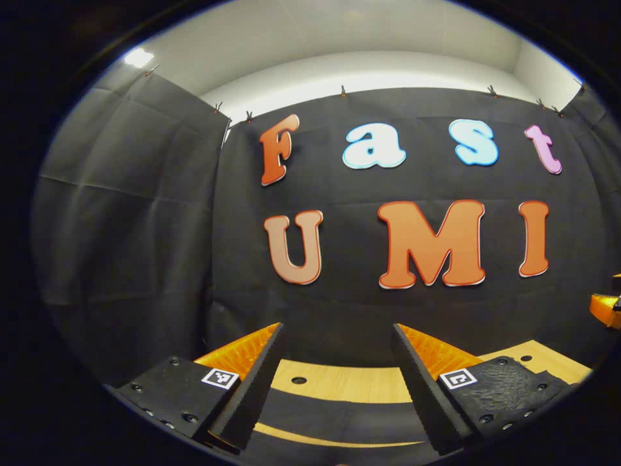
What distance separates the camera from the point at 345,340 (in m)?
0.688

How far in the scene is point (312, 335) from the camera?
76.5 cm

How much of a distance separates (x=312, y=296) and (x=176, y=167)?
2.995ft

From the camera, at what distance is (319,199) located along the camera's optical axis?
0.797 meters

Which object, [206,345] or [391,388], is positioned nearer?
[391,388]

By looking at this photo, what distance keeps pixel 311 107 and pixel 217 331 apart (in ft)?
4.398

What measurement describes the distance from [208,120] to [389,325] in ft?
4.935

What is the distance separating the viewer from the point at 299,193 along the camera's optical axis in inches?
33.40

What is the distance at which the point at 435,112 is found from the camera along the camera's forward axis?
577mm

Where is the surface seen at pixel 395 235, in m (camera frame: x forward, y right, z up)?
(0.636, 0.278, -0.008)

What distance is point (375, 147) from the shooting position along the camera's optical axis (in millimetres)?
699

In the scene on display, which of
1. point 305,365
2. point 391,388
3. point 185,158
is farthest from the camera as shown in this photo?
point 185,158

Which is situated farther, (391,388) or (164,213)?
(164,213)

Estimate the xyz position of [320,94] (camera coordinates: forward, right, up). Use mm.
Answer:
(889, 21, 856)

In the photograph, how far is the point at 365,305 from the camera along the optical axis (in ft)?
2.189

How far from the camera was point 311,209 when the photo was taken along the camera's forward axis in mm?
809

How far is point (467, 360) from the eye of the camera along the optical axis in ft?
0.202

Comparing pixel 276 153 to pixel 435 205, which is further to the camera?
pixel 276 153

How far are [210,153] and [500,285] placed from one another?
1.475 metres

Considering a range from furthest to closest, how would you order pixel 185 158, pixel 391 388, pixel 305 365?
1. pixel 185 158
2. pixel 305 365
3. pixel 391 388

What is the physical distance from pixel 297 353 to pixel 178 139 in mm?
1304

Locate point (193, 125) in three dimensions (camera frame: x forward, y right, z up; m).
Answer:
(0.878, -0.683, 0.677)

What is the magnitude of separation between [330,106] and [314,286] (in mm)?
934
